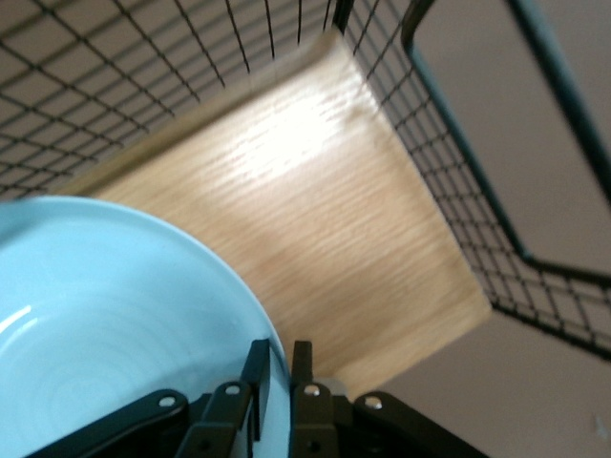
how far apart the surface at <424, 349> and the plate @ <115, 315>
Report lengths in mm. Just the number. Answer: 138
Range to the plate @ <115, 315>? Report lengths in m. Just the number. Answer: 0.155
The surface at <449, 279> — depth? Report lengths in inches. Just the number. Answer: 6.7
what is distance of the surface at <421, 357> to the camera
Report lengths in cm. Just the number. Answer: 17.1
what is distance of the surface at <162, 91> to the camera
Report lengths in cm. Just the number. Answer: 14.0
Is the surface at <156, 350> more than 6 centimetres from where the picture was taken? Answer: Yes
